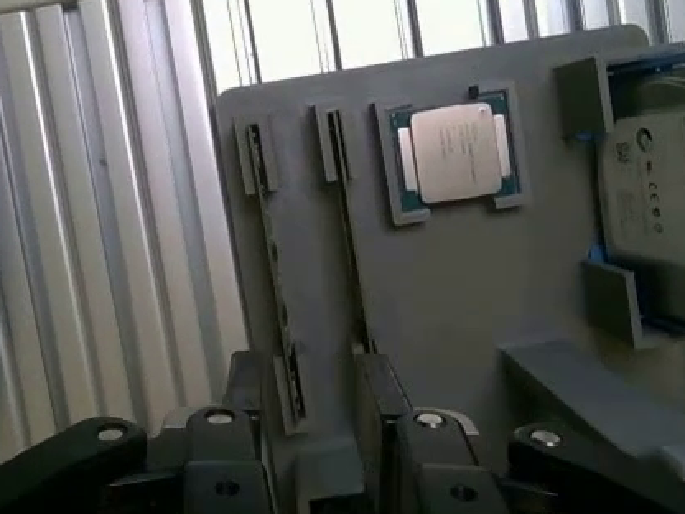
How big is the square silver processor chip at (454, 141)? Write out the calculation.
Actual size ≈ 4.2 cm
Edge pixels: (450, 106), (462, 199)
Size in pixels = √((462 − 450)² + (199 − 106)²) = 94 px
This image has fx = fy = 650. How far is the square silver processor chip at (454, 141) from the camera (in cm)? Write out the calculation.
Depth = focal length × actual size ÷ size in pixels = 650 × 4.2 ÷ 94 = 29.0 cm
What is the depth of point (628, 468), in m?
0.092
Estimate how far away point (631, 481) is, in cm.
8.8
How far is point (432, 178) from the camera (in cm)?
29.4
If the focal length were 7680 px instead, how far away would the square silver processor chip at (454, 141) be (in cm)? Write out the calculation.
Depth = focal length × actual size ÷ size in pixels = 7680 × 4.2 ÷ 94 = 343.1 cm
